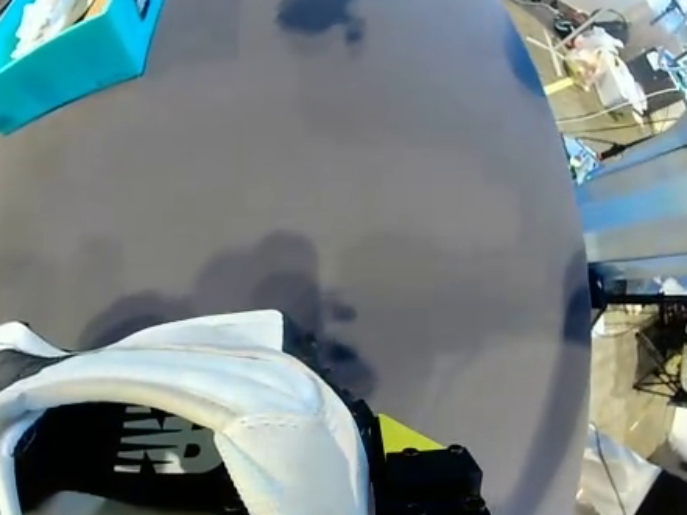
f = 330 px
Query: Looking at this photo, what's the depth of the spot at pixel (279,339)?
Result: 0.120 m
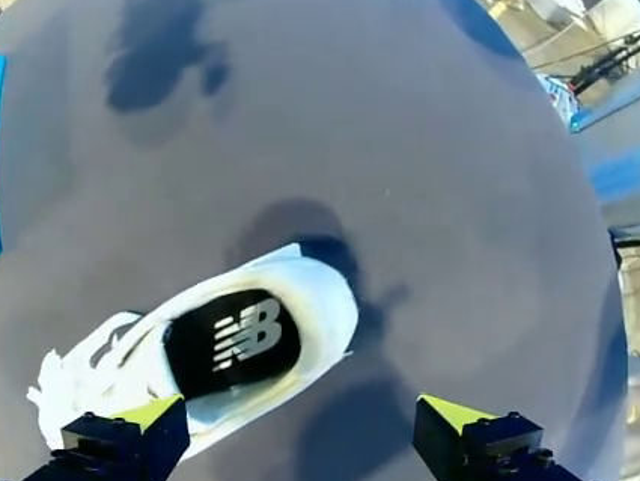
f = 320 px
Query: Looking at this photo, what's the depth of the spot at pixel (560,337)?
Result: 0.240 m
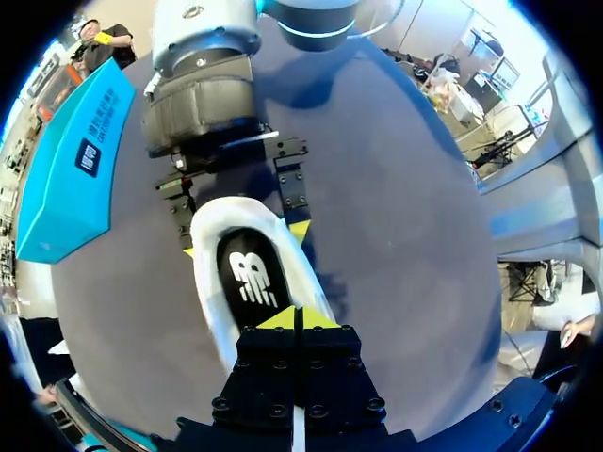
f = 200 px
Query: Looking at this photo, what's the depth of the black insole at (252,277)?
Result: 0.175 m
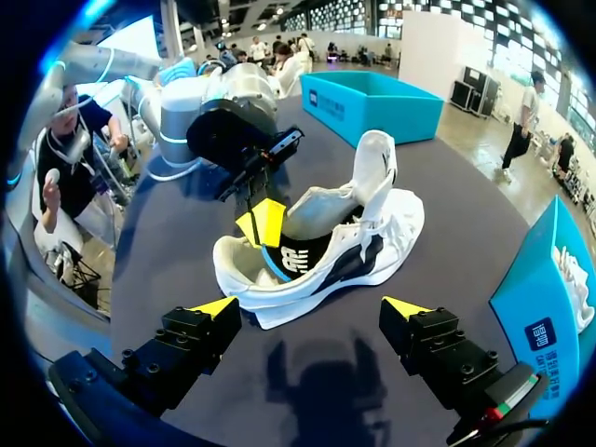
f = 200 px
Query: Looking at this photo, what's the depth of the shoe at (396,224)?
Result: 0.203 m
